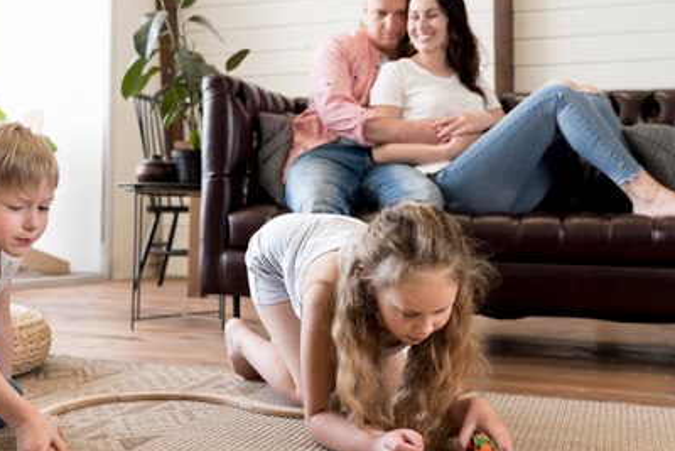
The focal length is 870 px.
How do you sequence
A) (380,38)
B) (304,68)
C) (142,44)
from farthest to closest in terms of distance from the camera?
(304,68), (142,44), (380,38)

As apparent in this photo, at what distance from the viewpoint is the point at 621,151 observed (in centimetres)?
235

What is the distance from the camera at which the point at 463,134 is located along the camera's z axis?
2.52 metres

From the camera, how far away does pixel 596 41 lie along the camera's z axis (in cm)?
401

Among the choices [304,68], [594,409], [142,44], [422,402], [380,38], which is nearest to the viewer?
[422,402]

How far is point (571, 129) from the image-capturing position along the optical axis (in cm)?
236

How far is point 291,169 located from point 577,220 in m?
0.80

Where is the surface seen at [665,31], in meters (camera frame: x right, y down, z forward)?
(1.43, -0.85, 3.89)

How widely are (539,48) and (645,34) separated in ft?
1.51

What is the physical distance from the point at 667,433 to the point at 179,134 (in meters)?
3.61

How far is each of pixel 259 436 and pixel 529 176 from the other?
1.30 meters

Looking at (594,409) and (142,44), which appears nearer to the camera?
(594,409)

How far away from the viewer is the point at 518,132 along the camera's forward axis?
7.83 feet

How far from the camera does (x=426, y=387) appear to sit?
1.31 meters

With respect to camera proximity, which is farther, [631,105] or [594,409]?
[631,105]

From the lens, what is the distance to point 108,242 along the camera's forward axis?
15.2ft

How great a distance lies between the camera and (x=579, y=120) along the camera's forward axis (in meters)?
2.34

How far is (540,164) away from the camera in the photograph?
252 cm

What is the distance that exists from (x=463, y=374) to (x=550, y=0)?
3.13 meters

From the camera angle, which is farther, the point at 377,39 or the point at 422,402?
the point at 377,39

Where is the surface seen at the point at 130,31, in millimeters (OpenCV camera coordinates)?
(-1134, -1065, 4713)

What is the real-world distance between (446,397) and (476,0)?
3.20 m

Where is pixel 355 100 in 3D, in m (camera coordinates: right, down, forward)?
(0.05, -0.38, 2.62)
